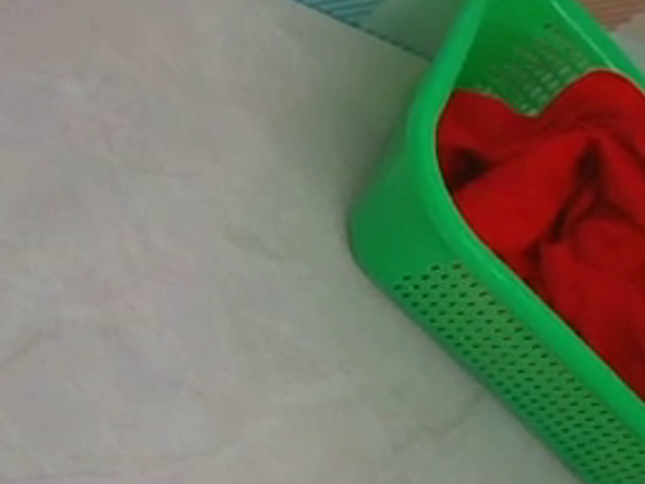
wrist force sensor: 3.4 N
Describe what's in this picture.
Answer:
A green plastic basket with red fabric inside sits on a pale, faintly marbled surface.
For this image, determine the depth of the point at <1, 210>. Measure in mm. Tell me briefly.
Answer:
The point at <1, 210> sits about 431mm away.
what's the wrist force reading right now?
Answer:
The wrist force sensor reads 3.4 N.
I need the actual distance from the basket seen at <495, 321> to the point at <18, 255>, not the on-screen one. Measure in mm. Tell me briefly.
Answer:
246mm
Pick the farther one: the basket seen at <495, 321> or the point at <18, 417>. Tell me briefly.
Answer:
The basket seen at <495, 321> lies farther out.
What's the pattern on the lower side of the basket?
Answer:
rows of small holes
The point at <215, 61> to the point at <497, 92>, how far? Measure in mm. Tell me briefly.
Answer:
I get 238mm.
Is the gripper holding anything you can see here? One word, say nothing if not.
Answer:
nothing
